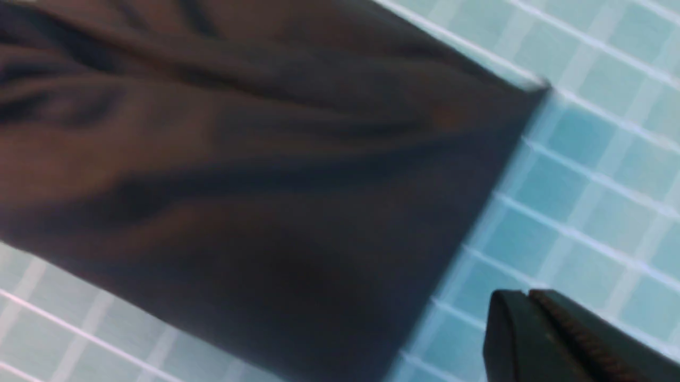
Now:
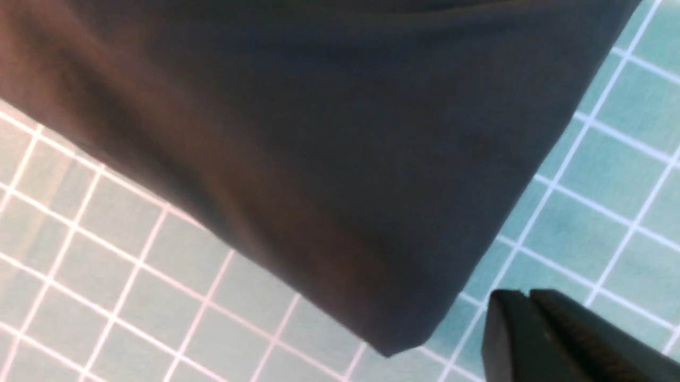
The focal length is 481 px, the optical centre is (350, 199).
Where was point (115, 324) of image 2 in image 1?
out of view
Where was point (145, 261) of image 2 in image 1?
[92, 328]
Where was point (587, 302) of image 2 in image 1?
hidden
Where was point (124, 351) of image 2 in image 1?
out of view
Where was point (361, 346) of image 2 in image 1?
out of view
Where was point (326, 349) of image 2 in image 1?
out of view
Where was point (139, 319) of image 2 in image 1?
out of view
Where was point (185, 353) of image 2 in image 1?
out of view
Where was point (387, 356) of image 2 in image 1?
out of view
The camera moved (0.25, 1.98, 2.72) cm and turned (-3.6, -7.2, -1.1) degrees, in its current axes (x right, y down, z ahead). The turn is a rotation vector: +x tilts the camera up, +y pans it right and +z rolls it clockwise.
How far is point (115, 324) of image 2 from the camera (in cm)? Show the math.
In image 1: out of view, so can't triangulate
Depth by eye: about 29.5 cm
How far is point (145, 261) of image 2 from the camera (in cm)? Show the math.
In image 1: (92, 328)
Lens distortion: small
With the camera's turn undone = (92, 328) rotated by (3.6, 7.2, 1.1) degrees = (166, 286)
Disparity in y = 286 - 261 = 25 px
Pixels from centre = 286 - 199 = 87 px
Depth = (focal length * move down - pixels from centre * move ahead) / disparity = (481 * 1.98 - 87 * 2.72) / 25 = (952.38 - 236.64) / 25 = 715.74 / 25 = 28.6 cm
